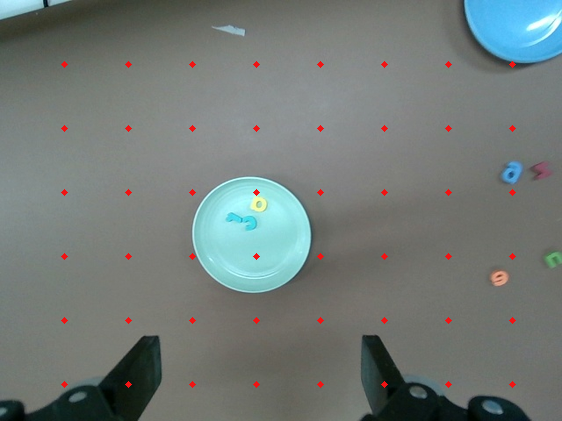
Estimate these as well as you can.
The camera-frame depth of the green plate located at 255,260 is 23.3 inches.
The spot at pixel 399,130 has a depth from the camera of 21.9 inches.
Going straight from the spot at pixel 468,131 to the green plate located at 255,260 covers 16.3 inches.
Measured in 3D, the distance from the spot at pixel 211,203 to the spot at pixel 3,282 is 16.9 inches.
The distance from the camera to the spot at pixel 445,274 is 23.2 inches.
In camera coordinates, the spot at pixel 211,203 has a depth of 22.5 inches.
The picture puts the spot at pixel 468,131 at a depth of 21.7 inches.
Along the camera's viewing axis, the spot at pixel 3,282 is 24.7 inches out.
